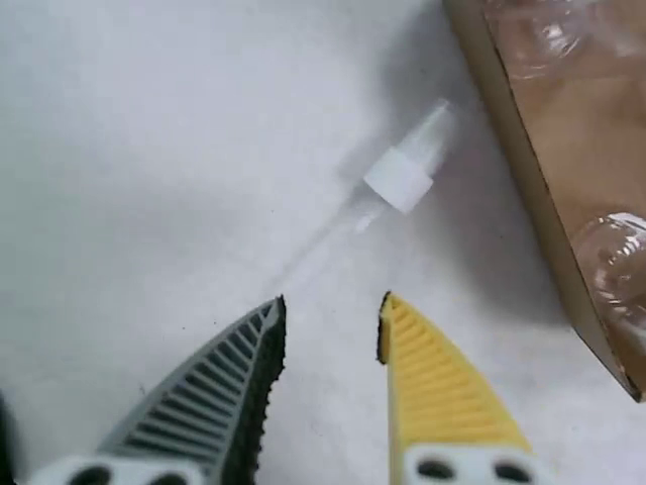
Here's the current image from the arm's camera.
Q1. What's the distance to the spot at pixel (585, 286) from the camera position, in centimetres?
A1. The spot at pixel (585, 286) sits about 15.1 centimeters away.

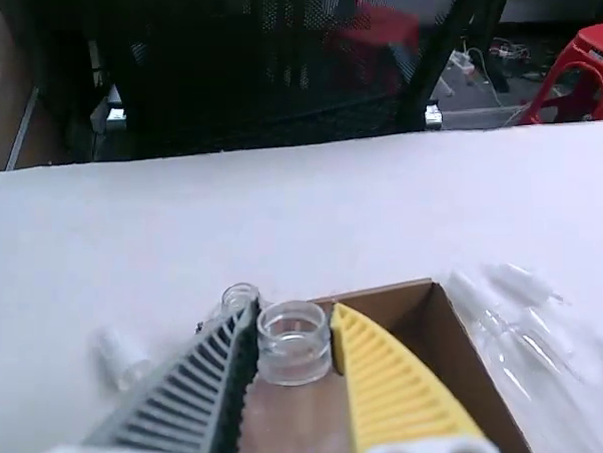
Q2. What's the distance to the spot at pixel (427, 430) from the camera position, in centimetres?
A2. The spot at pixel (427, 430) sits about 8.4 centimeters away.

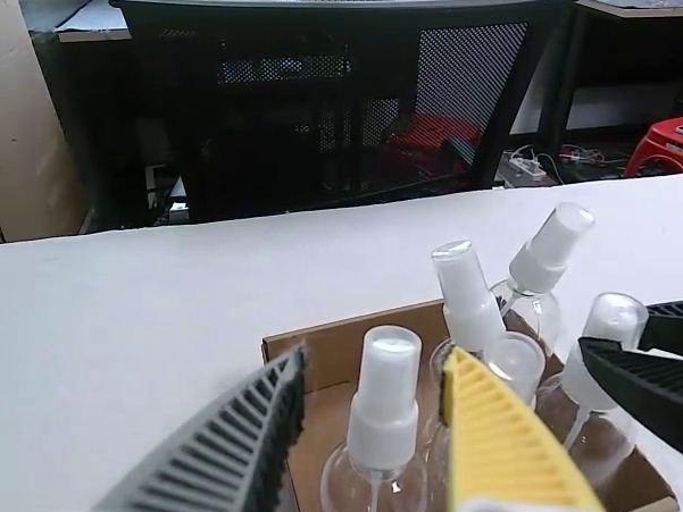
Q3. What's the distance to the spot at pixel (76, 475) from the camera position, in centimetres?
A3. The spot at pixel (76, 475) sits about 26.8 centimeters away.

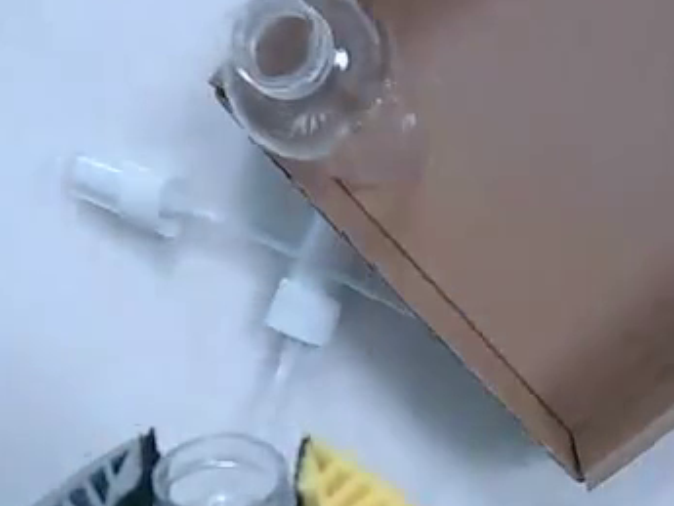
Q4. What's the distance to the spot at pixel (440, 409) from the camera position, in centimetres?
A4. The spot at pixel (440, 409) sits about 31.2 centimeters away.

